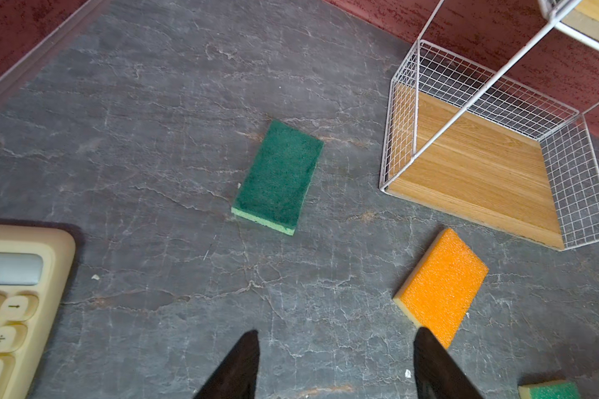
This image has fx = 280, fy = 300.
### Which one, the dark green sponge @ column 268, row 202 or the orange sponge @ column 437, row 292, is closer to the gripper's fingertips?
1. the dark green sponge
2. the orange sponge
1

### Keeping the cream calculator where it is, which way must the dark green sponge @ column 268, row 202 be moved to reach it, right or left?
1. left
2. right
1

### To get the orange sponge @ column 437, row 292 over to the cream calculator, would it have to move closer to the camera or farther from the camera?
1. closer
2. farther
1

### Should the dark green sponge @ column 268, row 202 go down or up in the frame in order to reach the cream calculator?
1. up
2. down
2

